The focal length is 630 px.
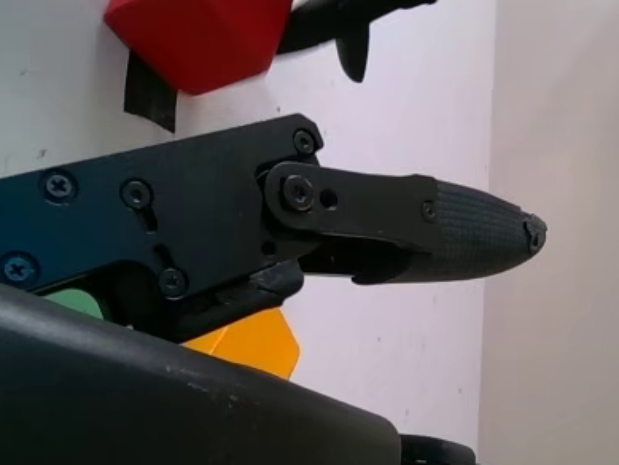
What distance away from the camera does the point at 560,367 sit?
2.104 ft

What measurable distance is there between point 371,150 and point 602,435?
0.392 meters

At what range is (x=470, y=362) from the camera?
64.6 cm

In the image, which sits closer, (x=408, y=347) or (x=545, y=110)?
(x=408, y=347)

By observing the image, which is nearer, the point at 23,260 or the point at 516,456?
the point at 23,260

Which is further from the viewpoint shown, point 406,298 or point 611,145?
point 611,145

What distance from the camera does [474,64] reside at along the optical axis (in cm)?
69.9

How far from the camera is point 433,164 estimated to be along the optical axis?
583mm

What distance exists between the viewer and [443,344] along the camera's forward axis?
1.887 ft

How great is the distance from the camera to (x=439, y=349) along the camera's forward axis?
57.0cm

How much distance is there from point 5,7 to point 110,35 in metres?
0.046

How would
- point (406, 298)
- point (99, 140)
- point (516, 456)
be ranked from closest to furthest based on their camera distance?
point (99, 140)
point (406, 298)
point (516, 456)

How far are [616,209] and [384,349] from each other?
0.356 meters

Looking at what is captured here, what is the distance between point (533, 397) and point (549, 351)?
52 mm

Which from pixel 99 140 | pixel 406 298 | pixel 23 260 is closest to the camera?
pixel 23 260

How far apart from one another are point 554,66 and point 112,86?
2.027 ft

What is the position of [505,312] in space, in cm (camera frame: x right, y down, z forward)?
(21.7, 8.9, 67.9)

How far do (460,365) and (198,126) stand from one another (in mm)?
418

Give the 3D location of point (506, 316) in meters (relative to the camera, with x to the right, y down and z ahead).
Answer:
(0.219, 0.093, 0.678)

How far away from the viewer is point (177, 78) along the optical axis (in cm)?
27.4

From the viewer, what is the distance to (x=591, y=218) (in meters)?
0.670

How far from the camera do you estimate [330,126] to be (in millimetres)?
417

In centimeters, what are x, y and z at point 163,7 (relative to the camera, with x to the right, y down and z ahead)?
(-5.4, -8.3, 24.0)
